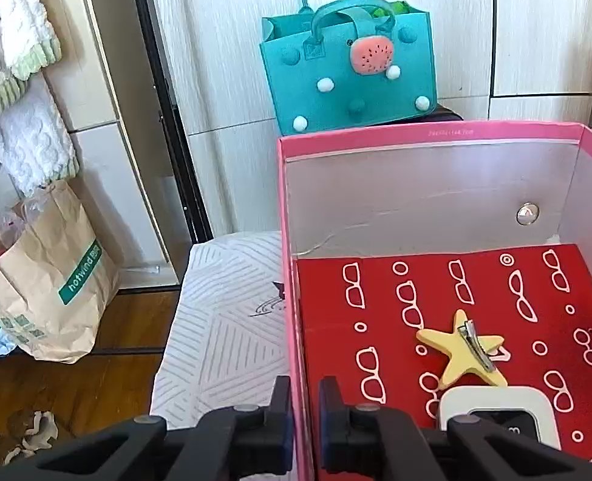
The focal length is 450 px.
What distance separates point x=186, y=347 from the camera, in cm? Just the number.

27.9

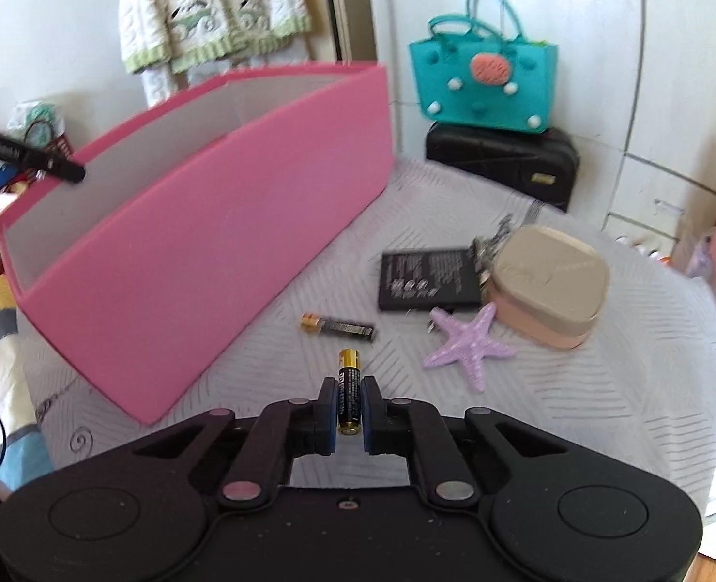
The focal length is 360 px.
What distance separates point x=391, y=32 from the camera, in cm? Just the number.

80.8

